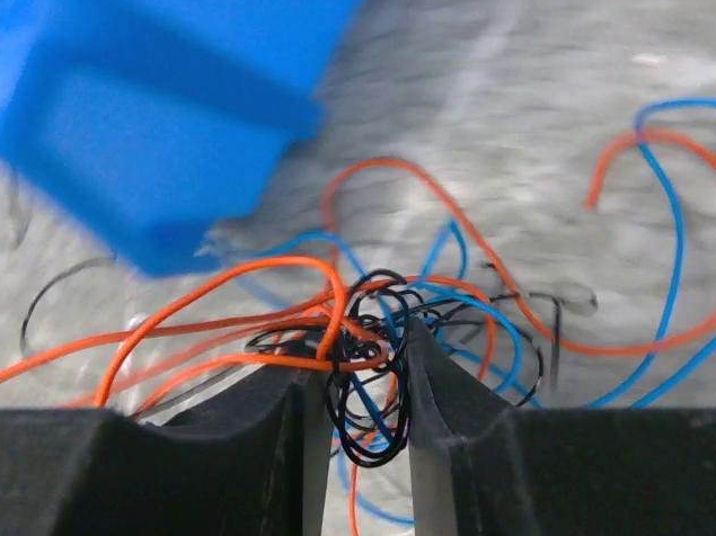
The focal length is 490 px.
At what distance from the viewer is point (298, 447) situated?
8.1cm

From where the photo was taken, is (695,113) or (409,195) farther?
(409,195)

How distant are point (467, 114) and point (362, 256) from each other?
65mm

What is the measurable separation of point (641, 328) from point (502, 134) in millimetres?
79

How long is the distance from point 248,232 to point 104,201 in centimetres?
8.4

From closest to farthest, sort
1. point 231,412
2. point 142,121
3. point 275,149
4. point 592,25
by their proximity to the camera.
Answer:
point 231,412 < point 142,121 < point 592,25 < point 275,149

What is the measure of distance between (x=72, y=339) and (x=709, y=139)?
0.29 meters

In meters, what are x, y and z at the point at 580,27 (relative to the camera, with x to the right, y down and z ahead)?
(0.073, -0.079, 0.154)

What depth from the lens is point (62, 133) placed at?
0.11 m

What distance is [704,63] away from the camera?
14.1 cm

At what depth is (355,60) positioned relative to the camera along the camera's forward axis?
0.614 feet

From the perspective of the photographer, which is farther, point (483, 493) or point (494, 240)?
point (494, 240)

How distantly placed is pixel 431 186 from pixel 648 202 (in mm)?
72

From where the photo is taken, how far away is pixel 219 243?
219 millimetres

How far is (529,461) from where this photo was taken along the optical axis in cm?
3.0

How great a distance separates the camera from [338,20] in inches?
7.01

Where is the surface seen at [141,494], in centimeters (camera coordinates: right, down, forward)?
(-1.7, 1.8, 3.9)

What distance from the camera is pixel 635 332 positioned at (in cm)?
15.3

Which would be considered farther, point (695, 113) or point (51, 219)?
point (51, 219)

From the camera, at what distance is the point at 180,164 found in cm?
15.1

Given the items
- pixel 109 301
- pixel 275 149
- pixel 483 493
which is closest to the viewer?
pixel 483 493

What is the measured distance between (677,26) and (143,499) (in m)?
0.18

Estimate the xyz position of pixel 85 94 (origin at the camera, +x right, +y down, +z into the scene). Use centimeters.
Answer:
(-5.9, -3.8, 10.8)
